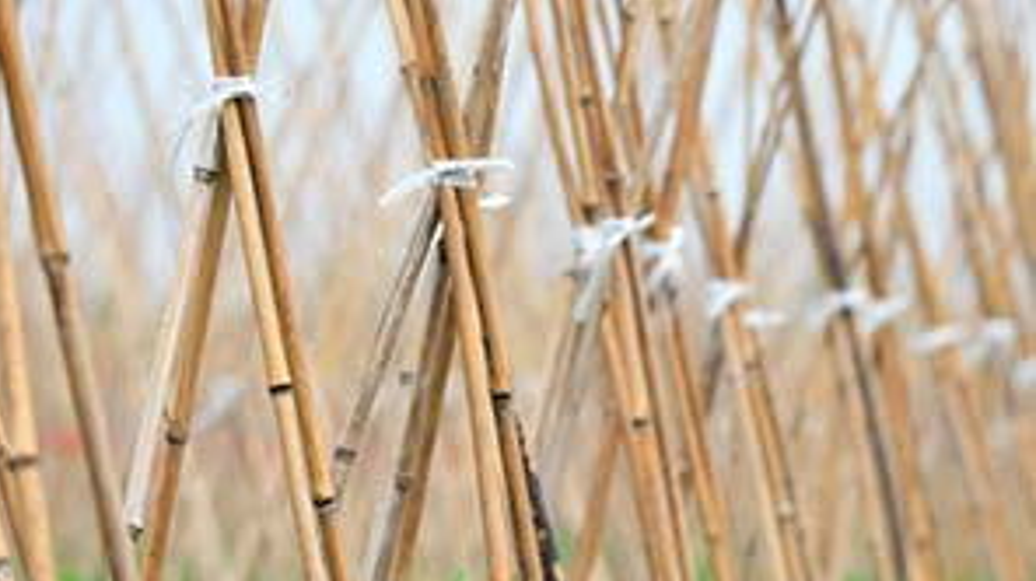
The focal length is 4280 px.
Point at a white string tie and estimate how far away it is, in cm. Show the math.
Location: (453, 180)
Endpoints: (383, 194), (512, 169)
Size in pixels = √((512 − 383)² + (194 − 169)²) = 131 px
Actual size ≈ 14.8 cm
Depth = focal length × actual size / size in pixels = 4280 × 14.8 / 131 = 483.5 cm
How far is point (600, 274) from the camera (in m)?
5.857
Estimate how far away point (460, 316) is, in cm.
480.2
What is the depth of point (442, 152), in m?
4.859
